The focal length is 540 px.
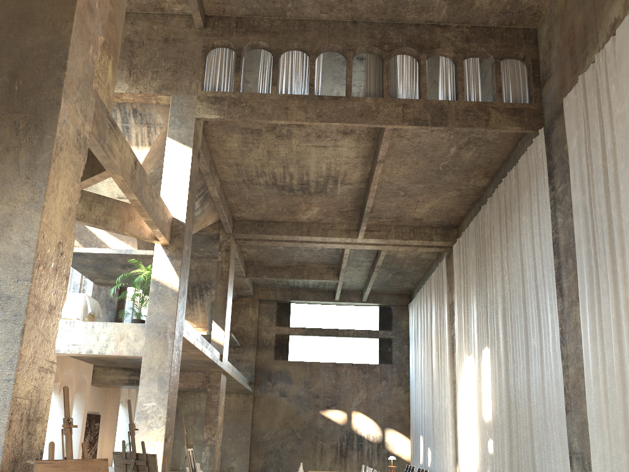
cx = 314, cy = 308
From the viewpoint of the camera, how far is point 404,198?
17376mm

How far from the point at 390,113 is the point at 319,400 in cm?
1768

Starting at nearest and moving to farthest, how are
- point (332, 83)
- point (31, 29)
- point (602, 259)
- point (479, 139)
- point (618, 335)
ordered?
point (31, 29), point (618, 335), point (602, 259), point (479, 139), point (332, 83)

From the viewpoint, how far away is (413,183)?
53.5ft

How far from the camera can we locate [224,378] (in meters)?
18.9

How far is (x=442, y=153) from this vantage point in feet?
47.9

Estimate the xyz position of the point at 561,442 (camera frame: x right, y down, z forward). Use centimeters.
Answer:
(485, 262, 1061)

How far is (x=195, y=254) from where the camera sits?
860 inches

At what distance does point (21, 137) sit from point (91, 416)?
51.5 feet

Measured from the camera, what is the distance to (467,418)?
16940 millimetres

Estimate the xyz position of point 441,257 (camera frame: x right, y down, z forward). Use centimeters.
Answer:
(516, -211, 2195)

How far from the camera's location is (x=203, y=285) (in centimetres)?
2412

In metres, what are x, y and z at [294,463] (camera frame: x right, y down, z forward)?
(-0.99, 7.66, 26.74)

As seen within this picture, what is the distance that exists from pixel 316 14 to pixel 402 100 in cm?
298

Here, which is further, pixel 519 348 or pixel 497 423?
pixel 497 423

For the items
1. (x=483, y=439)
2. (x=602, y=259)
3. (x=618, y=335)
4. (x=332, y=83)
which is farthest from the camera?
(x=332, y=83)

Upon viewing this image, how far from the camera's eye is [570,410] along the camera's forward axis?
10.6 m

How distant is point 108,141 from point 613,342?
852 cm

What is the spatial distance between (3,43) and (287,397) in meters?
23.7

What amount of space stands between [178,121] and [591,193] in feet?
28.7

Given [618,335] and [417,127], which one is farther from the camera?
[417,127]

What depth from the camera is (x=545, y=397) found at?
11.4 metres
